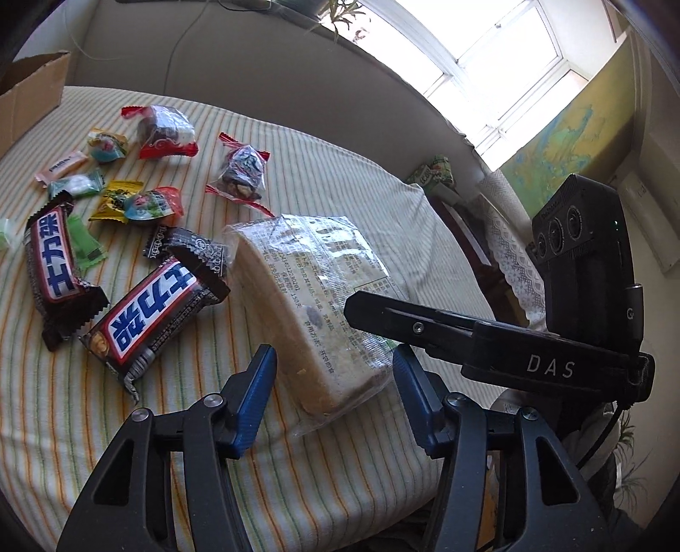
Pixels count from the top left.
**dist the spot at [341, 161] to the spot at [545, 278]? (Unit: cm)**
29.4 centimeters

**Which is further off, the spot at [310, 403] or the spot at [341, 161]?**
the spot at [341, 161]

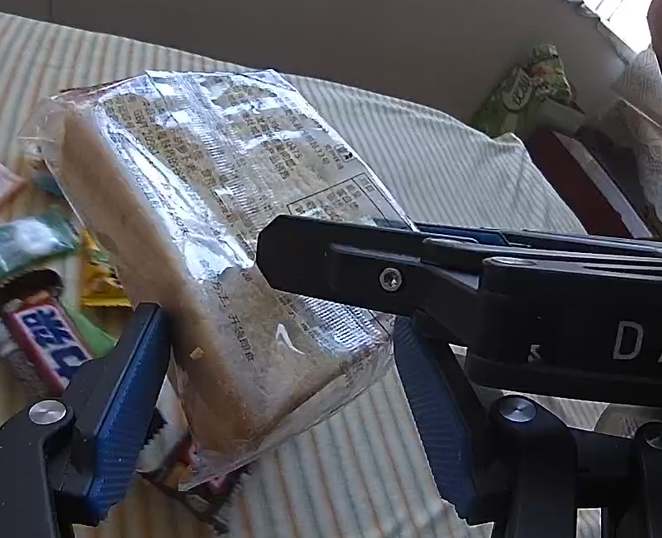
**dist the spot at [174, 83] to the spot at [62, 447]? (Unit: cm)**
10.7 centimeters

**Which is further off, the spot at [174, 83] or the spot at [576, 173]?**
the spot at [576, 173]

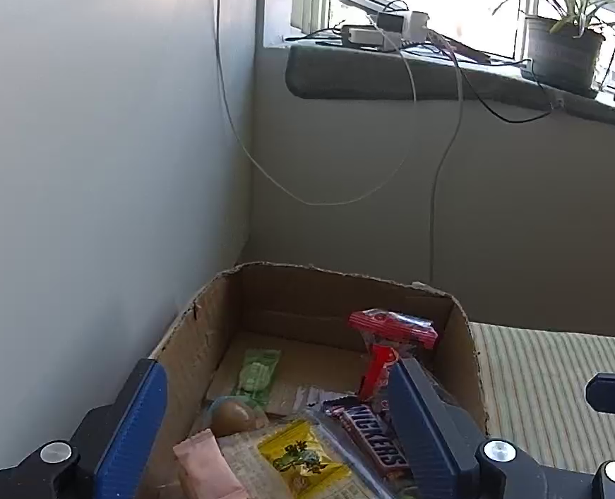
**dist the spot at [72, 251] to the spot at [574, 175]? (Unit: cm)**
69.7 centimeters

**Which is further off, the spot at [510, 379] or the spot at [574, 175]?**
the spot at [574, 175]

